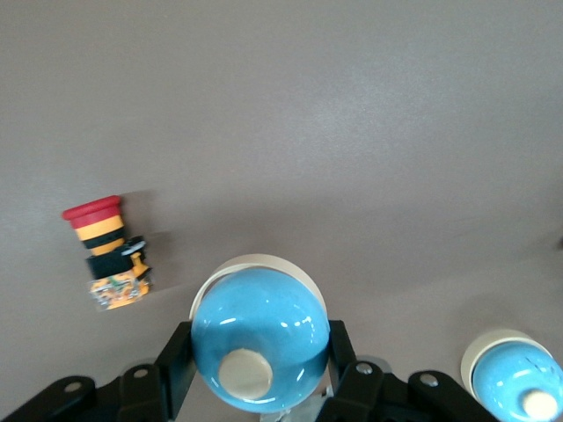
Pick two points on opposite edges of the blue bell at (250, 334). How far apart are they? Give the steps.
True size ≈ 5.5 cm
Endpoints: (192, 343), (328, 324)
Apparent size = √((328 − 192)² + (343 − 324)²) = 137 px
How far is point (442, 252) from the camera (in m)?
0.254
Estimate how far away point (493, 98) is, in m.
0.238
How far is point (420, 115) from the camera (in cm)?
24.2
